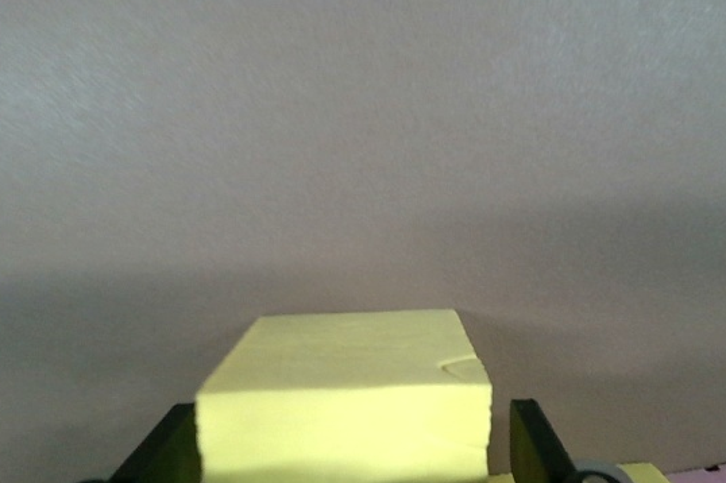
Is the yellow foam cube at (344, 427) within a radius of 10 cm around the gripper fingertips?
Yes.

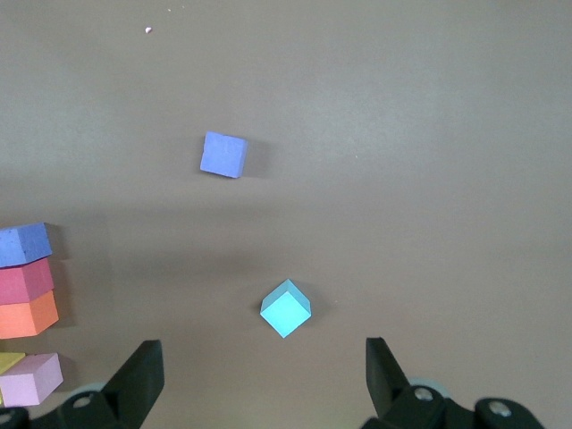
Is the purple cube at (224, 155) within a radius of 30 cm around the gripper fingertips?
No.

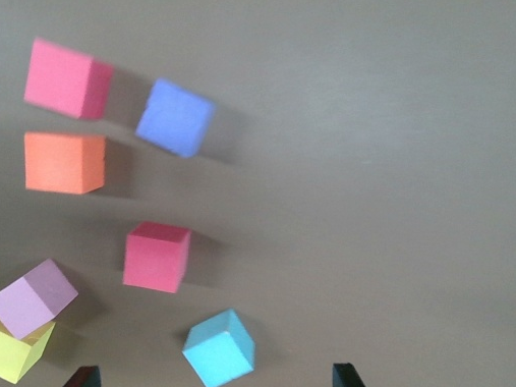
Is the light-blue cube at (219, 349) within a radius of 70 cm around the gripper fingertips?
Yes.

